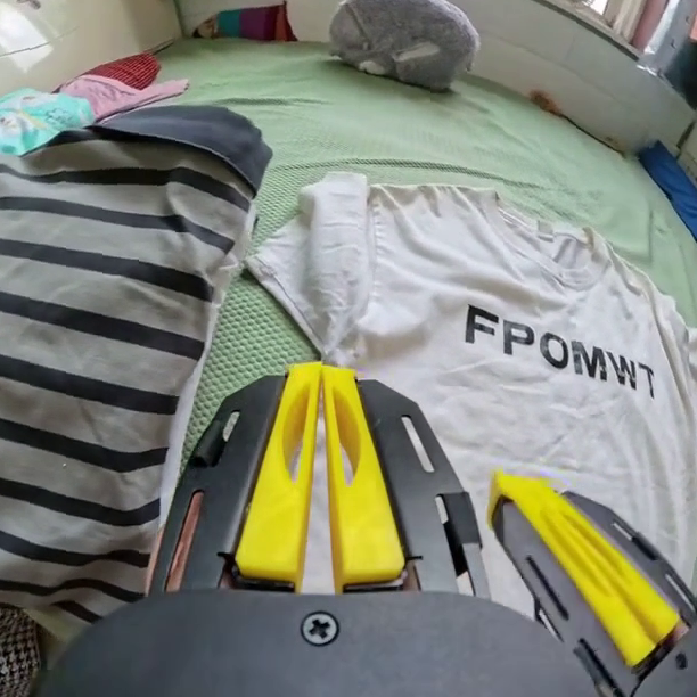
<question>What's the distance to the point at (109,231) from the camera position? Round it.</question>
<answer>About 15 centimeters.</answer>
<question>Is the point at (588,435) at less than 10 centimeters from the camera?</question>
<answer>No.</answer>
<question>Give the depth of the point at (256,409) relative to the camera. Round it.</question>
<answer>It's 9 centimeters away.</answer>
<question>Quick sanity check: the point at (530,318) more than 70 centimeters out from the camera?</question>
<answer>No.</answer>
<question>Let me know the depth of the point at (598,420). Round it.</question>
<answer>It's 27 centimeters away.</answer>
